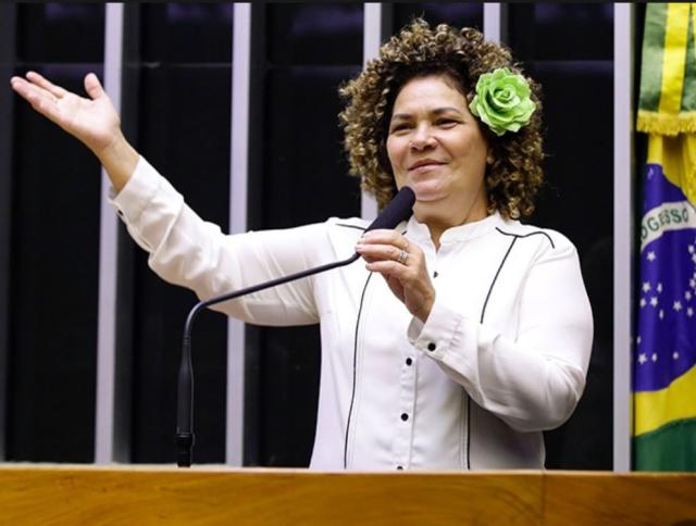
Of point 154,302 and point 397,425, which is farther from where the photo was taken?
point 154,302

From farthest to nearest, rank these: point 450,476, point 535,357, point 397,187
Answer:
point 397,187
point 535,357
point 450,476

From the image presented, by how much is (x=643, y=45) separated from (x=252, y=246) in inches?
126

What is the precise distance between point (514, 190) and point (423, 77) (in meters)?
0.29

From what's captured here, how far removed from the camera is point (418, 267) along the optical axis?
4.48 metres

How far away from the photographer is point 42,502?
324 cm

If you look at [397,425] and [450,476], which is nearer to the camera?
[450,476]

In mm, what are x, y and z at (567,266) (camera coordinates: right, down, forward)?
(411, 7, 5043)

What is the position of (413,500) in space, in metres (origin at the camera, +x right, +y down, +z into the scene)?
(0.08, 0.28, 3.20)

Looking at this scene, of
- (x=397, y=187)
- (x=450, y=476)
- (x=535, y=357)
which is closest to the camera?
(x=450, y=476)

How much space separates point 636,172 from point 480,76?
322 cm

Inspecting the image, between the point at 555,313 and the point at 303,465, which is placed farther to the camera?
the point at 303,465

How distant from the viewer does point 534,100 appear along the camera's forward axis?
5.65 meters

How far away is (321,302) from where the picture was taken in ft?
17.2

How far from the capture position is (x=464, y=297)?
494cm

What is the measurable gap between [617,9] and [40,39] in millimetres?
2139

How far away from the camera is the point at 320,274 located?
530cm

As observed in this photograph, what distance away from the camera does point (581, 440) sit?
876 cm

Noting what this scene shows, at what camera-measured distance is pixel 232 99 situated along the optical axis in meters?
9.30

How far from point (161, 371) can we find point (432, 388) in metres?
4.62

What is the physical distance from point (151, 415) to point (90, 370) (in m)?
0.27

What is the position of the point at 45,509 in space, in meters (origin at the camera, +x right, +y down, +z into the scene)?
(-0.36, 0.30, 3.24)

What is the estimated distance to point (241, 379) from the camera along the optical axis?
912 cm
